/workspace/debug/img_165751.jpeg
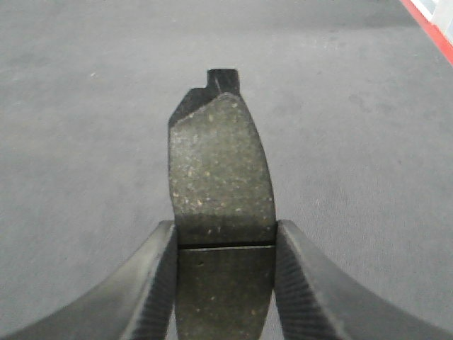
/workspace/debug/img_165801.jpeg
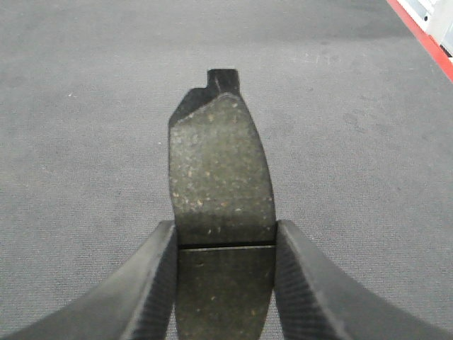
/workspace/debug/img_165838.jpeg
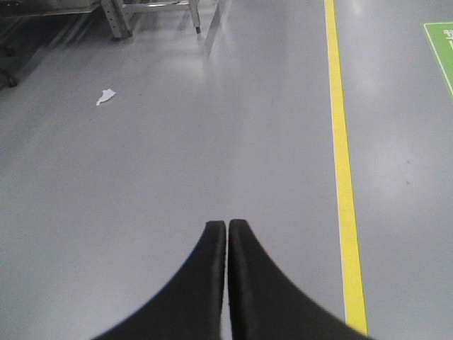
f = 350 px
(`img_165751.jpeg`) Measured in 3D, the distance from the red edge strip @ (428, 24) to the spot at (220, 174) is 791 mm.
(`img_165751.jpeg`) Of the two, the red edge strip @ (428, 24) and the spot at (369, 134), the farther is the red edge strip @ (428, 24).
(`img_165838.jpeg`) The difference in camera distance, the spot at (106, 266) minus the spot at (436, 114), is -319 mm.
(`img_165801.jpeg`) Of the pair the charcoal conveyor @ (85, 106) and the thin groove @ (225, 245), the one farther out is the charcoal conveyor.
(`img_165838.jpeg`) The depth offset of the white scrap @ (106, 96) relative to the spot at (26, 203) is 442 mm.
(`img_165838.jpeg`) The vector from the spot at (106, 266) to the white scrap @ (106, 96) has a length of 1024 mm.
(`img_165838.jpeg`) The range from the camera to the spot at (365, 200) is 1263 mm.
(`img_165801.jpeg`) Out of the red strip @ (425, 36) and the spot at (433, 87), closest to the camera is the spot at (433, 87).
